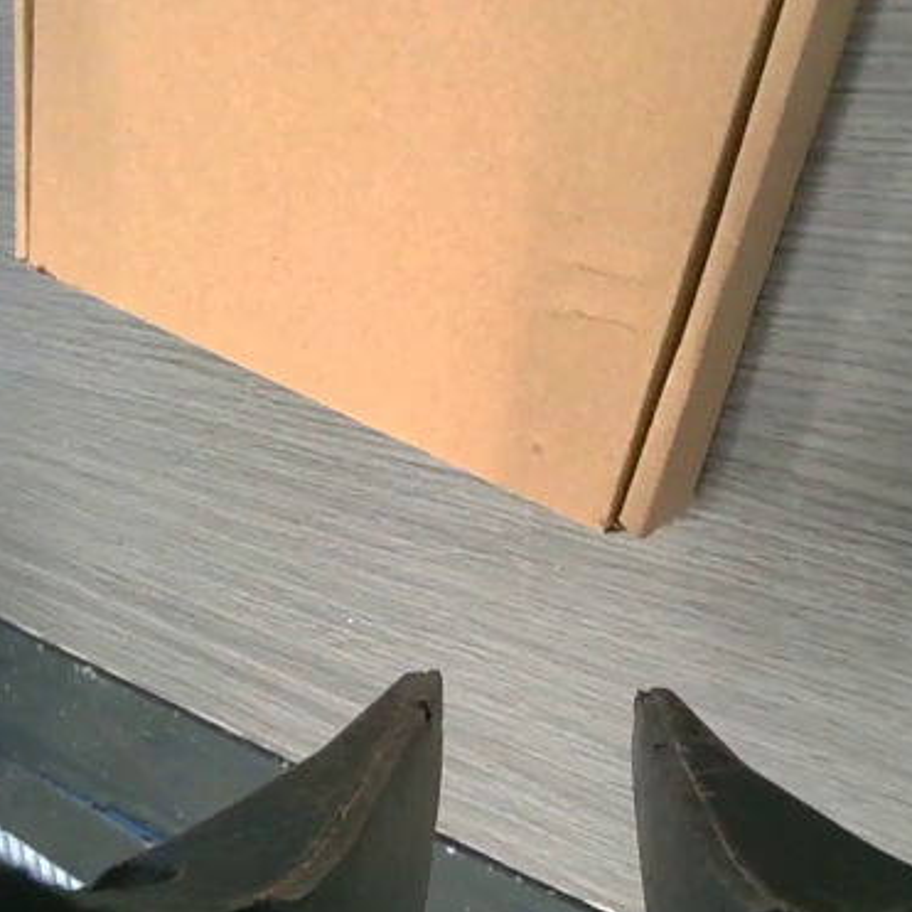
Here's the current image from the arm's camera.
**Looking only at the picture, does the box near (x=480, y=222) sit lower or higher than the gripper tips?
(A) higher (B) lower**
A

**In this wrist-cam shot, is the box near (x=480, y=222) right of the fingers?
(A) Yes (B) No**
B

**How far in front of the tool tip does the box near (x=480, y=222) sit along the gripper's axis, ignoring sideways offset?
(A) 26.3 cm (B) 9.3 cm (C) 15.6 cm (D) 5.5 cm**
B

